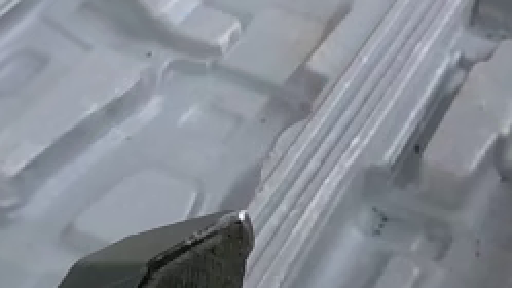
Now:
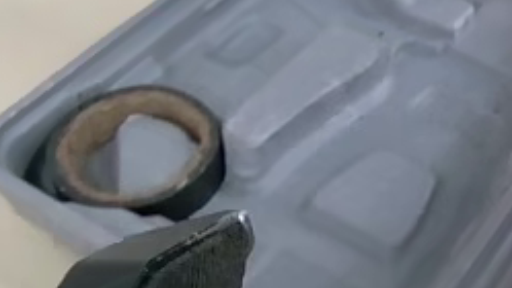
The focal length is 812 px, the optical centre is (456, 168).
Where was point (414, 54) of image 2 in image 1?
[184, 71]
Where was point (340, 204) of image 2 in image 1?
[100, 224]
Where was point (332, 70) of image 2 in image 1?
[93, 95]
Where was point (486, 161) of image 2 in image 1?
[247, 170]
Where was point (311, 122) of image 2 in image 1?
[73, 147]
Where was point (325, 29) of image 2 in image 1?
[88, 55]
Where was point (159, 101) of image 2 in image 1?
out of view
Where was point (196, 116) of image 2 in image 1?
out of view
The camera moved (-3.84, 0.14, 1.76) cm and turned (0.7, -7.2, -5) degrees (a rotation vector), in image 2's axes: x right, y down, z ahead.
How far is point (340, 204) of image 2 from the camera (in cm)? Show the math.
In image 1: (100, 224)
Lens distortion: small
Corrected for the turn = (100, 224) rotated by (-0.7, 7.2, 5) degrees = (212, 206)
Parallax in x = 212 - 340 = -128 px
Pixels from centre = 212 - 456 = -244 px
Depth = (focal length * move right - pixels from centre * move ahead) / parallax = (812 * (-3.84) - (-244) * 1.76) / (-128) = (-3118.08 - (-429.44)) / (-128) = -2688.64 / (-128) = 21.0 cm
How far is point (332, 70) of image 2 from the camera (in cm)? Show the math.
In image 1: (93, 95)
Lens distortion: small
Corrected for the turn = (93, 95) rotated by (-0.7, 7.2, 5) degrees = (217, 83)
Parallax in x = 217 - 332 = -115 px
Pixels from centre = 217 - 456 = -239 px
Depth = (focal length * move right - pixels from centre * move ahead) / parallax = (812 * (-3.84) - (-239) * 1.76) / (-115) = (-3118.08 - (-420.64)) / (-115) = -2697.44 / (-115) = 23.5 cm
